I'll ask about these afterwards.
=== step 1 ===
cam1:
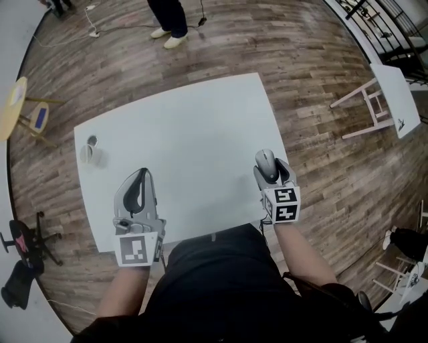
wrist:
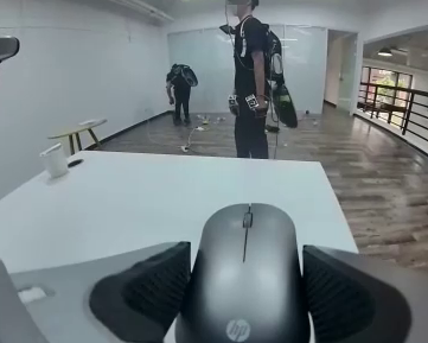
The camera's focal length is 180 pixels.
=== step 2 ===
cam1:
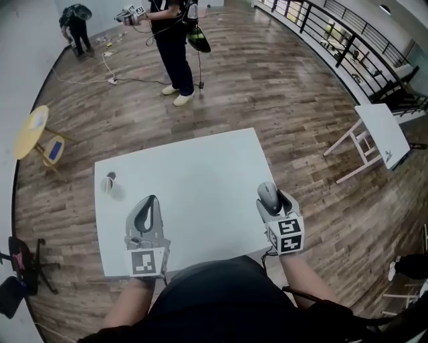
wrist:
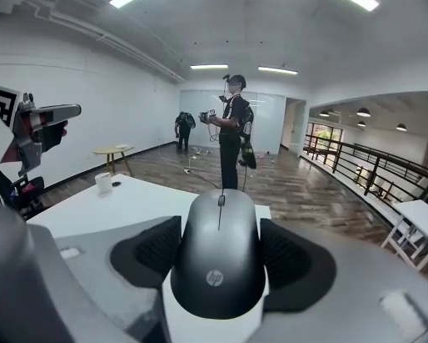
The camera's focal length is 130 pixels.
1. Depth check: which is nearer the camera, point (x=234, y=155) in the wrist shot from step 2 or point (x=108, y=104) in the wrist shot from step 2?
point (x=234, y=155) in the wrist shot from step 2
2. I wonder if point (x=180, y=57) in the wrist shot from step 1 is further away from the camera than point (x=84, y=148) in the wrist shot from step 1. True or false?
true
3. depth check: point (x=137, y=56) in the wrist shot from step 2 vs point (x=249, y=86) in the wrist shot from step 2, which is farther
point (x=249, y=86) in the wrist shot from step 2
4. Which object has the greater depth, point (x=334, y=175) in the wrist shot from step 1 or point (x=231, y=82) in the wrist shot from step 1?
point (x=231, y=82) in the wrist shot from step 1
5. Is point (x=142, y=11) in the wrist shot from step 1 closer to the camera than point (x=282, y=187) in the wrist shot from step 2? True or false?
false
